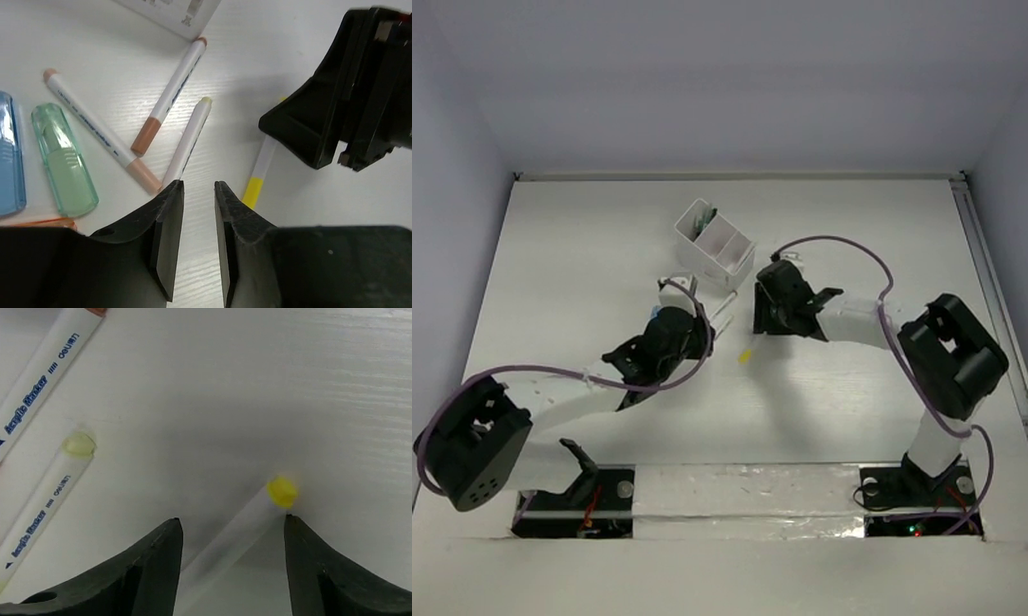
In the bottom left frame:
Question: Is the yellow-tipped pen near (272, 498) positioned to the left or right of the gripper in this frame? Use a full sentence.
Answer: In this image, the yellow-tipped pen near (272, 498) sits on the gripper's right.

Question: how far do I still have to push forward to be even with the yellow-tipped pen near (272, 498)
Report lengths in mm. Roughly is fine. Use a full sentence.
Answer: The forward offset of the yellow-tipped pen near (272, 498) from the gripper's fingertips along the gripper's axis is 9 mm.

